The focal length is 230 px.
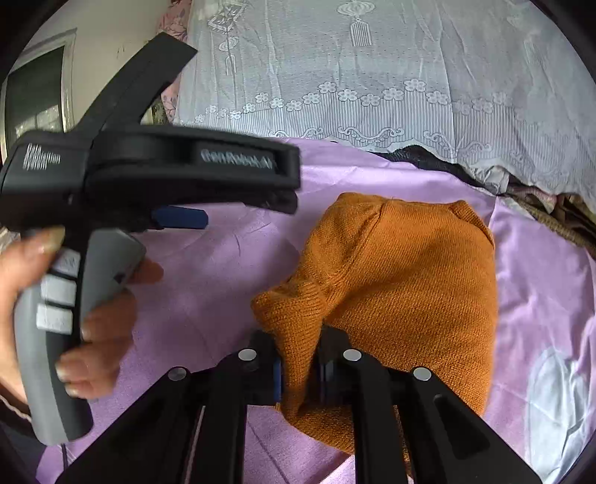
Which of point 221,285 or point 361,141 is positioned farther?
point 361,141

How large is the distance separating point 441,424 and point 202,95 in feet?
3.175

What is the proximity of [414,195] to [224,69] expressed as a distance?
74.5cm

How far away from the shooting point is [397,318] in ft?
0.342

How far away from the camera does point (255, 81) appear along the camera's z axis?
56.7 cm

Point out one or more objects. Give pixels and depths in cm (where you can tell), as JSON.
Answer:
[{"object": "pink sheet", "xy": [224, 268], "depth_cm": 18.7}, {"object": "white lace cloth", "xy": [373, 75]}, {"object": "orange knit garment", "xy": [406, 276]}]

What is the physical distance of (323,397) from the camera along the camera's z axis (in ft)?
0.214

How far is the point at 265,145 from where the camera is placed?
0.256ft

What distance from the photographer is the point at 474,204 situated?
29.7cm

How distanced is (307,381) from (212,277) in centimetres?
12.9

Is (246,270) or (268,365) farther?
(246,270)

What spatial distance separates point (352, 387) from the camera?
0.065m

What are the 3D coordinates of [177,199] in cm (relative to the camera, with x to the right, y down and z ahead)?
(-4.5, -2.0, 7.5)

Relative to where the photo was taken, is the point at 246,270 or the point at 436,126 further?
the point at 436,126

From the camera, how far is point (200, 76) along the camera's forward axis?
613 millimetres

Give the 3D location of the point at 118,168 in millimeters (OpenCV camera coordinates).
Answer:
(-55, -26, 50)

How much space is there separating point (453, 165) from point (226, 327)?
0.576 metres

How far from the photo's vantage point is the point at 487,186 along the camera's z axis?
0.390 m
